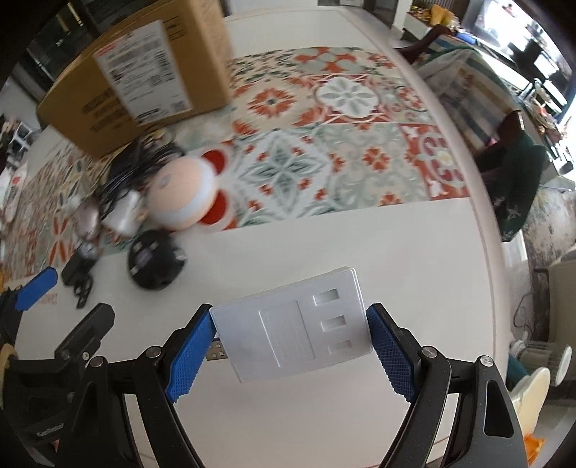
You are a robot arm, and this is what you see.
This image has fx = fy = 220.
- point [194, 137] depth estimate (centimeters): 21.0
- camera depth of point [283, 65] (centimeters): 23.1
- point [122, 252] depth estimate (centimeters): 18.8
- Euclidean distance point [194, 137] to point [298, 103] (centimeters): 12.3
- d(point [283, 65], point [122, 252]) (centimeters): 31.1
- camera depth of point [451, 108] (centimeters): 25.1
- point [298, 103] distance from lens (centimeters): 21.2
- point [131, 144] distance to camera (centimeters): 18.1
